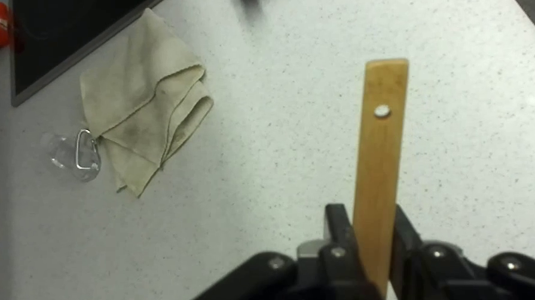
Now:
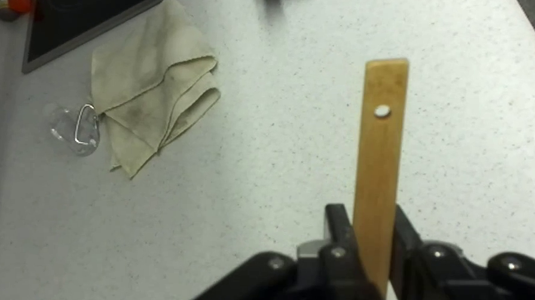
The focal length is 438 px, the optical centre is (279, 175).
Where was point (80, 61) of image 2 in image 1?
[68, 86]
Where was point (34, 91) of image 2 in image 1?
[28, 123]
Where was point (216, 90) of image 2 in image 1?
[208, 99]
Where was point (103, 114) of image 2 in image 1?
[101, 137]
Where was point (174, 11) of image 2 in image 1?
[154, 25]
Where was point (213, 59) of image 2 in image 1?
[201, 68]
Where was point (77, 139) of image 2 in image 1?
[79, 165]
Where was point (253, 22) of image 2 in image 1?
[234, 25]
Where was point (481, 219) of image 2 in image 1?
[486, 189]
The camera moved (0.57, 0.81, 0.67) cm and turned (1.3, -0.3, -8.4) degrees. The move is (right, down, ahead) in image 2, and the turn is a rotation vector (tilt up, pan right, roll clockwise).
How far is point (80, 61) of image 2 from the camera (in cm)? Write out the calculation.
Match in image 1: (68, 86)
Lens distortion: small
Corrected for the turn = (68, 86) rotated by (-1.3, 0.3, 8.4) degrees = (86, 67)
Disparity in x = 86 - 80 = 6 px, too small to triangulate
Depth by eye ≈ 56.2 cm
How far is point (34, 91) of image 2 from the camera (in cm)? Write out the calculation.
Match in image 1: (28, 123)
Lens distortion: small
Corrected for the turn = (28, 123) rotated by (-1.3, 0.3, 8.4) degrees = (41, 97)
Disparity in x = 41 - 34 = 7 px, too small to triangulate
Depth by eye ≈ 58.1 cm
